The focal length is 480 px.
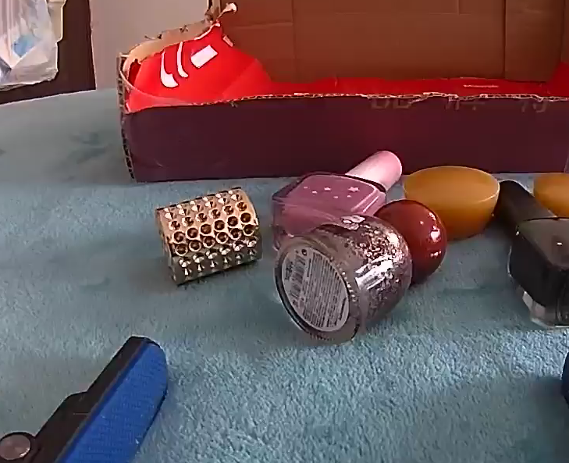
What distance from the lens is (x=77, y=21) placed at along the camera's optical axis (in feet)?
3.96

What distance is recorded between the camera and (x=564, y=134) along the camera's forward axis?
20.1 centimetres

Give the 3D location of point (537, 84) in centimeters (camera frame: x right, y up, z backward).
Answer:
(24.8, 14.6, -41.4)

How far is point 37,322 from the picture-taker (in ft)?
0.44

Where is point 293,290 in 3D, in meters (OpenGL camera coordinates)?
(0.002, -0.016, -0.127)

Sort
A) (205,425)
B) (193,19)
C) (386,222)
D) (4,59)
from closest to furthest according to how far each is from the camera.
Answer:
(205,425) → (386,222) → (4,59) → (193,19)

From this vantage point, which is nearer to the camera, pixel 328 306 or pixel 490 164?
pixel 328 306

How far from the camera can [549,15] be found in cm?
39.3

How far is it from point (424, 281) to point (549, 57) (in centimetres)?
39.9

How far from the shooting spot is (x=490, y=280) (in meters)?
0.14

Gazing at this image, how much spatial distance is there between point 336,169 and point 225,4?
283 millimetres

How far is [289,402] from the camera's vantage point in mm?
105

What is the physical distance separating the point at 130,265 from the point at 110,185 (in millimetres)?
87

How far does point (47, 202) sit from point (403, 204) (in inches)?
6.86

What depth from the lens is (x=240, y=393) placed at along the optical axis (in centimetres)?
10.9

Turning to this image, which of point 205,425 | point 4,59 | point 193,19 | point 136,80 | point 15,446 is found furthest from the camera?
point 193,19

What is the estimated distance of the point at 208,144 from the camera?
8.62 inches

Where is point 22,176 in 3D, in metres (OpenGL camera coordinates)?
(-0.163, 0.031, -0.264)

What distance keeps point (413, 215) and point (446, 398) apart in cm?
6.1

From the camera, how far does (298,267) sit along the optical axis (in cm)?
12.4

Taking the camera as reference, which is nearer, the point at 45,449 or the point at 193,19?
the point at 45,449

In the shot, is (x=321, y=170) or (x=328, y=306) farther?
(x=321, y=170)

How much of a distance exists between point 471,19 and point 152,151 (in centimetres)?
34.6
